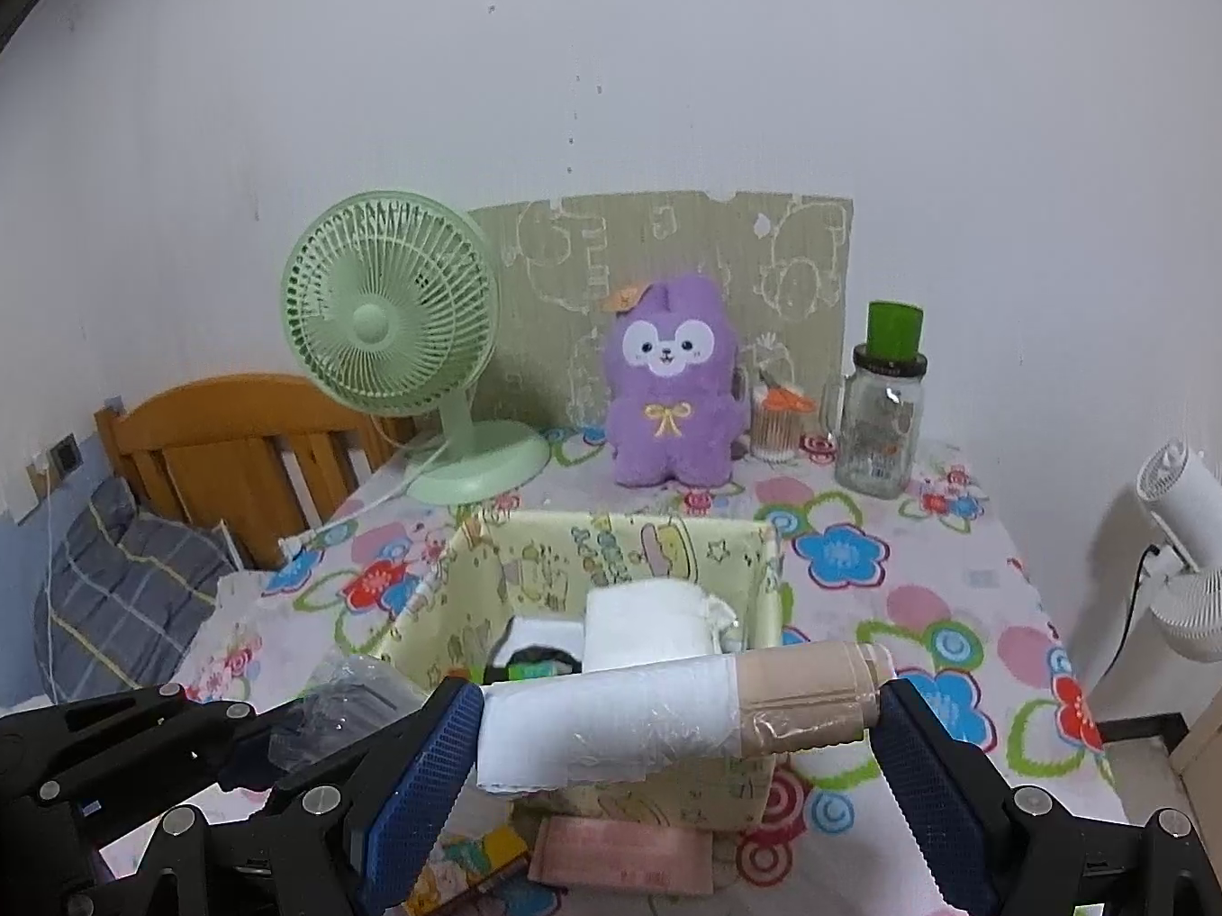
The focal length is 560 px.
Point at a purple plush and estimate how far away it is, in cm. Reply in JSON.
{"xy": [673, 421], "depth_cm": 52.2}
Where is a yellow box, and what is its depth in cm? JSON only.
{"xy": [528, 563], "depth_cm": 35.9}
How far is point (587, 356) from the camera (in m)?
0.630
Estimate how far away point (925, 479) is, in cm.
55.6
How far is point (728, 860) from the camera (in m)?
0.253
